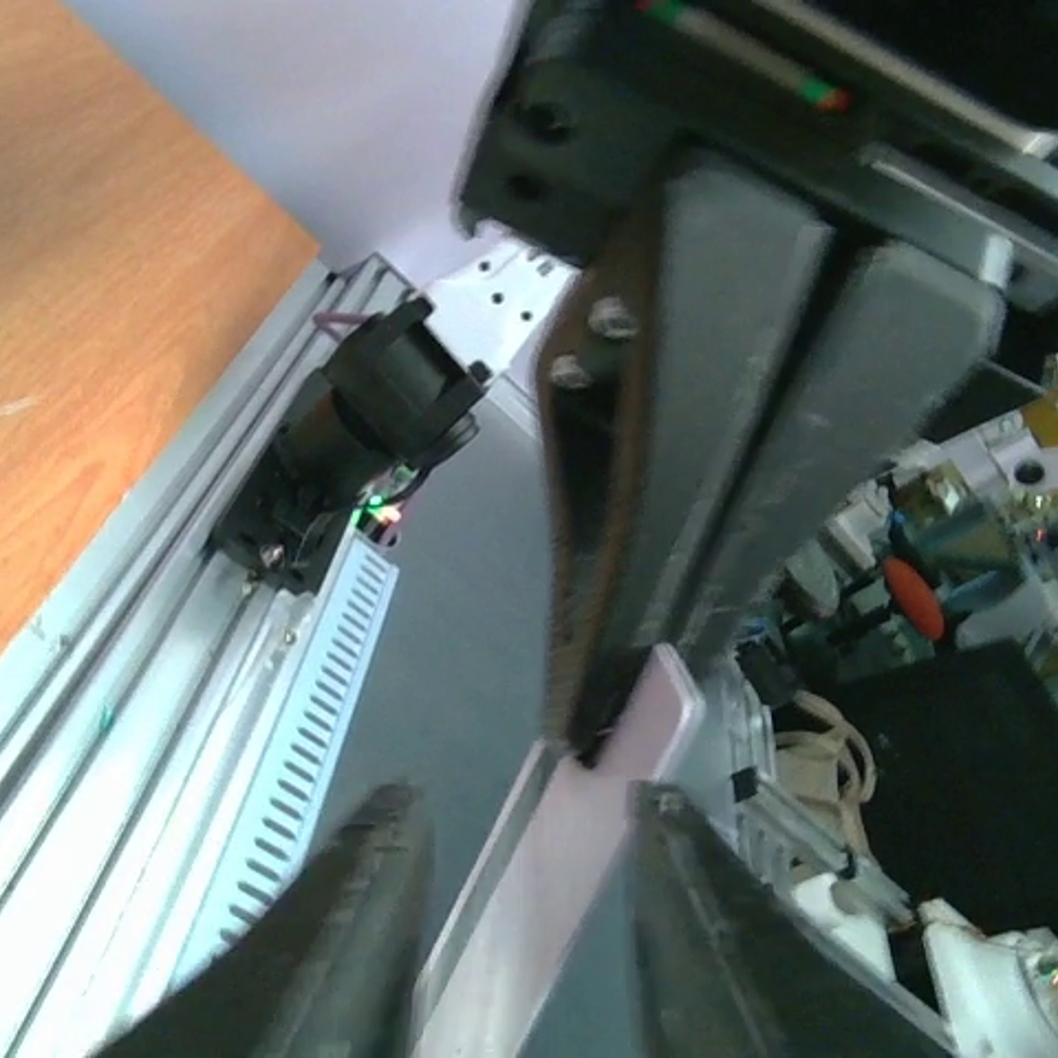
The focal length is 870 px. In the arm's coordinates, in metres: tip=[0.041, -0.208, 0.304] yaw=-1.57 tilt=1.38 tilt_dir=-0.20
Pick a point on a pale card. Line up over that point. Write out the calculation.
Pale card: at (585, 805)
Spot straight below the gripper: left of the image
Error right in the image ≈ 0.016 m
Error up in the image ≈ 0.011 m
Image right, in the arm's axes = (cos(yaw), sin(yaw)) = (cos(-1.57), sin(-1.57)) = (0.001, -1.000)
Image up, in the arm's axes = (-sin(yaw), cos(yaw)) = (1.000, 0.001)
Move = error right × image right + error up × image up = 0.016 × (0.001, -1.000) + 0.011 × (1.000, 0.001) = (0.011, -0.016) m
Goal = tip + move = (0.041, -0.208) + (0.011, -0.016) = (0.052, -0.224) m
Distance to move = √(0.011² + (-0.016)²) = 0.019 m
Lined up to begin with (within 0.02 m)? 0.019 < 0.02, so yes
